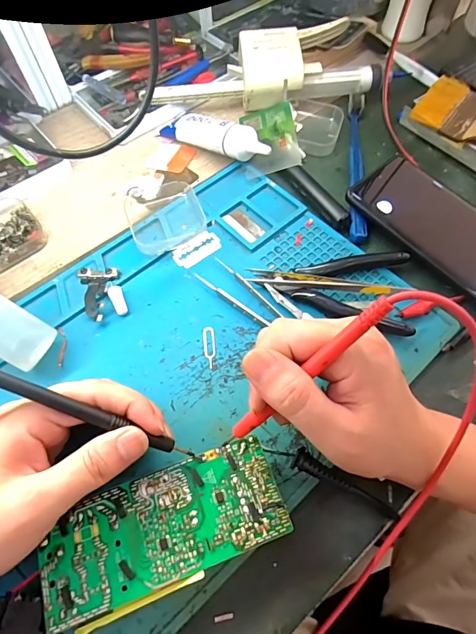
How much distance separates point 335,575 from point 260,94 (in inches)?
16.23

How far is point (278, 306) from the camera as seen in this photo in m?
0.304

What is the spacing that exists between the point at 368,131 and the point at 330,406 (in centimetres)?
33.7

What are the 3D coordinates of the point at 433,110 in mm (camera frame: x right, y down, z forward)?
(187, -197, 374)

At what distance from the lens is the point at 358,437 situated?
0.184 metres

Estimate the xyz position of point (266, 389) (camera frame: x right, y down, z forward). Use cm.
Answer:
(1.4, 3.4, 18.7)

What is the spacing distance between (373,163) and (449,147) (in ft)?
0.247

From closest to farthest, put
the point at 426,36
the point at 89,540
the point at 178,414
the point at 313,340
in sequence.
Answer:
the point at 313,340 → the point at 89,540 → the point at 178,414 → the point at 426,36

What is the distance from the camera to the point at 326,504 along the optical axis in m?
0.242

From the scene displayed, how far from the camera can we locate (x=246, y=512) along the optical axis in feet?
0.719

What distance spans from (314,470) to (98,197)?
1.008 feet

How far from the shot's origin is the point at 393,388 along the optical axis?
0.624 ft

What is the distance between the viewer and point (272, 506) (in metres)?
0.220

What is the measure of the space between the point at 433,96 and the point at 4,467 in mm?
458

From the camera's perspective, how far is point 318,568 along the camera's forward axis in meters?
0.227

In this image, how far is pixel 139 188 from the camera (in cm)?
37.7

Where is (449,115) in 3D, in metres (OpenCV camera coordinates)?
(0.199, -0.190, 0.369)

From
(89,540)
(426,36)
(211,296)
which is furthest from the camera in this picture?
(426,36)

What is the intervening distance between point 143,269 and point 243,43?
10.16 inches

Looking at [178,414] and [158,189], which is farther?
[158,189]

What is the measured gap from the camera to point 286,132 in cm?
37.7

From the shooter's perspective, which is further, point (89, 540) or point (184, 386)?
point (184, 386)

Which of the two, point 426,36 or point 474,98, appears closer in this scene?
point 474,98
